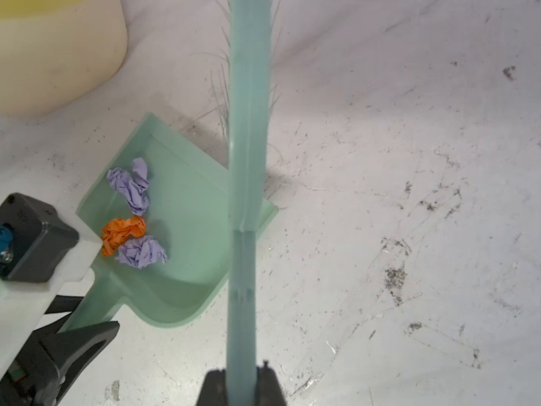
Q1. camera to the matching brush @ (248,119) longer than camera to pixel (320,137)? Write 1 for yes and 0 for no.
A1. 0

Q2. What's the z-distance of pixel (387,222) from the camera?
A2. Maybe 27.5 cm.

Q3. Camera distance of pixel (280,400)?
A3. It's 8.0 cm away.

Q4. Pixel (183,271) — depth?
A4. Its depth is about 27.2 cm.

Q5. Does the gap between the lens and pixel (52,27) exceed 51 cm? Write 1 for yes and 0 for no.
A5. 0

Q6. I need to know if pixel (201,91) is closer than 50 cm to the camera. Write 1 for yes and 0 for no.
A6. 1

